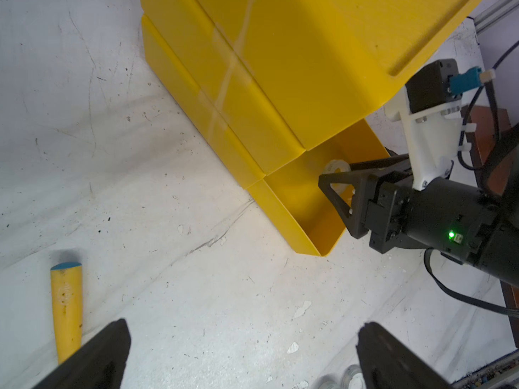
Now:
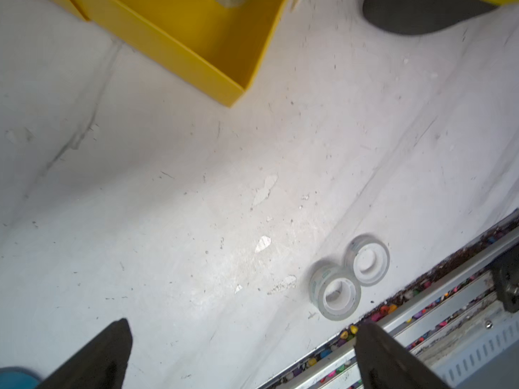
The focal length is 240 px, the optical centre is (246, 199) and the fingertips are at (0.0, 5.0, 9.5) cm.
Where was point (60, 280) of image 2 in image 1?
[163, 329]
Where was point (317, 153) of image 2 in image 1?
[336, 296]
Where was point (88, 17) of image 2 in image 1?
[242, 185]
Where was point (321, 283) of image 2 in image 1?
out of view
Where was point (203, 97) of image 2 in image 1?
[284, 242]
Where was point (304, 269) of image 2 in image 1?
[315, 379]
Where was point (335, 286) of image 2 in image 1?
out of view
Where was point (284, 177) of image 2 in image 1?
[315, 304]
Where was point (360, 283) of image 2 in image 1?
out of view
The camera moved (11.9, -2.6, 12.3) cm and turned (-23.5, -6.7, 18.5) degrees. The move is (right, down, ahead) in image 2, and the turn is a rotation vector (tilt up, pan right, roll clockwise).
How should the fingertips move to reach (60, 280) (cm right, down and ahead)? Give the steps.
Match in image 1: (163, 329)
Lens distortion: small
Corrected for the turn = (163, 329) rotated by (23.5, 6.7, -18.5) degrees = (226, 231)
Parallax in x = 226 − 60 = 166 px
Pixels from centre = 226 − 246 = -20 px
Depth = (focal length × move right − pixels from centre × move ahead) ÷ parallax = (240 × 11.9 − (-20) × 12.3) ÷ 166 = (2856 − (-246)) ÷ 166 = 3102 ÷ 166 = 18.7 cm
Right of the camera ≈ -14.6 cm
Down from the camera ≈ 5.9 cm
Offset = (right, down, depth) − fingertips = (-14.6, 5.9, 18.7) − (0.0, 5.0, 9.5) = (-14.6, 0.9, 9.2) cm
Between the fingers? no
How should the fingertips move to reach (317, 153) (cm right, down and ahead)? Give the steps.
Match in image 1: (336, 296)
Lens distortion: small
Corrected for the turn = (336, 296) rotated by (23.5, 6.7, -18.5) degrees = (375, 159)
Parallax in x = 375 − 317 = 58 px
Pixels from centre = 375 − 246 = 129 px
Depth = (focal length × move right − pixels from centre × move ahead) ÷ parallax = (240 × 11.9 − 129 × 12.3) ÷ 58 = (2856 − 1586.7) ÷ 58 = 1269.3 ÷ 58 = 21.9 cm
Right of the camera ≈ 6.5 cm
Down from the camera ≈ -3.9 cm
Offset = (right, down, depth) − fingertips = (6.5, -3.9, 21.9) − (0.0, 5.0, 9.5) = (6.5, -8.9, 12.4) cm
Between the fingers? no
